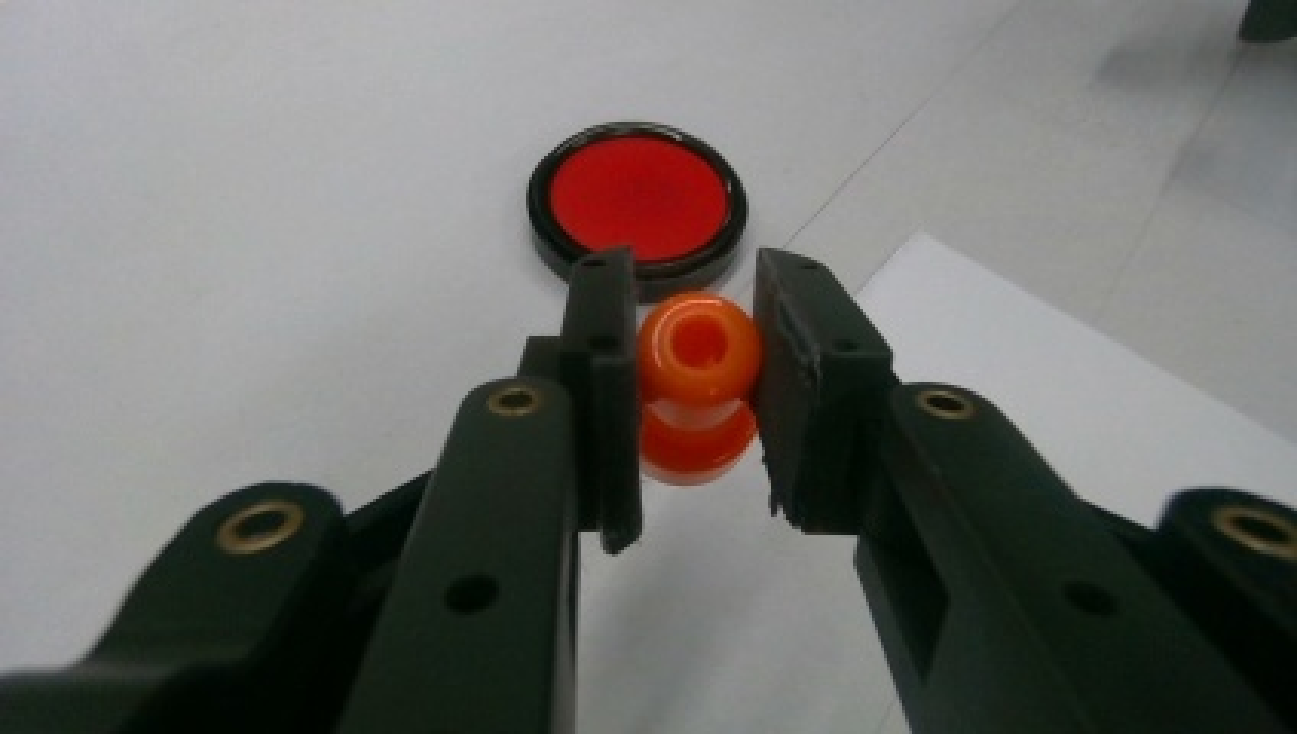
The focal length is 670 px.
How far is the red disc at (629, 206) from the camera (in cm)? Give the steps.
Real size ≈ 6.8 cm
Endpoints: (529, 181), (742, 235)
Size in the image = √((742 - 529)² + (235 - 181)²) = 220 px
Distance from the camera = focal length × real size / size in the image = 670 × 6.8 / 220 = 20.7 cm
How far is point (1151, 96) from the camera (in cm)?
27.8
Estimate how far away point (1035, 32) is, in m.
0.30
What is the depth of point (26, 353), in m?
0.17
